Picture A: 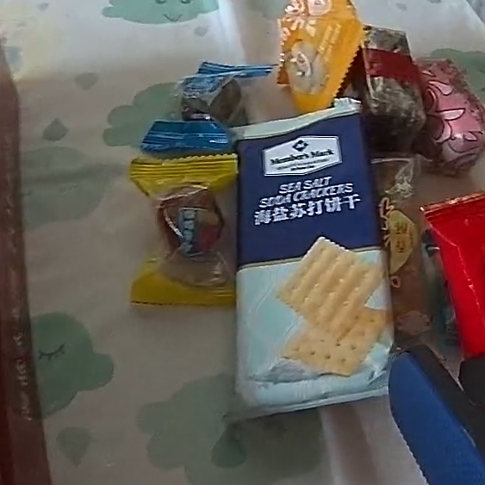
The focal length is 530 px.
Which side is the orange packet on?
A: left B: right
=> B
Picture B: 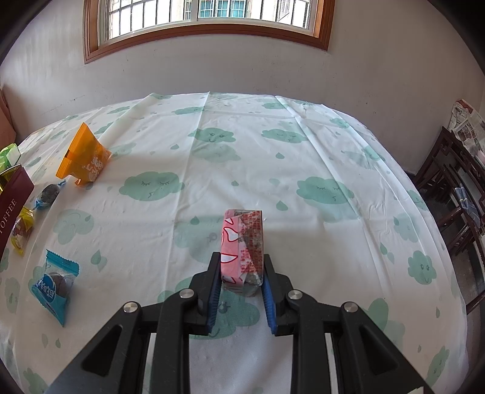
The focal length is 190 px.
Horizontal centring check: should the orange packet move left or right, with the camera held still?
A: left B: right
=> B
